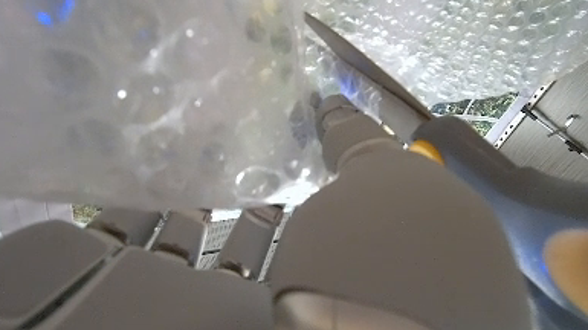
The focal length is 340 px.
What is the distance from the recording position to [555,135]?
5.931 ft

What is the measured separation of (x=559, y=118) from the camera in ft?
5.878

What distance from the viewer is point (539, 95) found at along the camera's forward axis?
6.112ft

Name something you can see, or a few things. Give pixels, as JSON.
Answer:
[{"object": "scissors", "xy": [503, 177]}]

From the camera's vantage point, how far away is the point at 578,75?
67.36 inches
